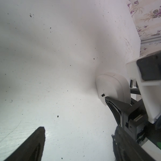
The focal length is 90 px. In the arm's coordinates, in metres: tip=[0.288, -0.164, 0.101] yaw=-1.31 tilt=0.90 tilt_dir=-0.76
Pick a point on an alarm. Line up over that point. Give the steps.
Alarm: pixel (113, 86)
Going straight down, the gripper lands at: (42, 109)
Offset right in the image ≈ 0.124 m
Offset up in the image ≈ 0.031 m
Image right, in the arm's axes = (cos(yaw), sin(yaw)) = (cos(-1.31), sin(-1.31)) = (0.258, -0.966)
Image up, in the arm's axes = (-sin(yaw), cos(yaw)) = (0.966, 0.258)
Move = offset right * image right + offset up * image up = 0.124 * (0.258, -0.966) + 0.031 * (0.966, 0.258) = (0.062, -0.112) m
New position = tip + move = (0.288, -0.164) + (0.062, -0.112) = (0.350, -0.276) m
Length of the move = sqrt(0.062^2 + (-0.112)^2) = 0.128 m
Already lined up (within 0.02 m)? 0.128 >= 0.02, so no
